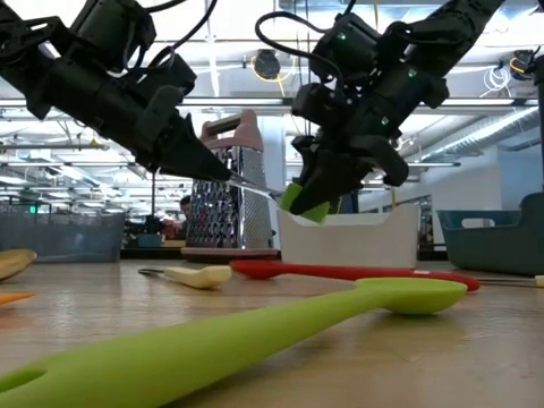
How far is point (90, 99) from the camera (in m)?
0.36
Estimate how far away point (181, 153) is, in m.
0.38
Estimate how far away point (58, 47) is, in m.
0.38
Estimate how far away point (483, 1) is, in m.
0.40
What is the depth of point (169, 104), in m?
0.31
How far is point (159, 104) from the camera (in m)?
0.31
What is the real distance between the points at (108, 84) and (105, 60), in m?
0.03
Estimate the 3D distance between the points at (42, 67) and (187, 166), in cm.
18.3
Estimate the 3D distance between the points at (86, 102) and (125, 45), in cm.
7.4
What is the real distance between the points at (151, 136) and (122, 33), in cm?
14.4
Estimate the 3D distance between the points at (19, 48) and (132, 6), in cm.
11.6
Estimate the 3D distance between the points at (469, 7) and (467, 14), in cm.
0.8
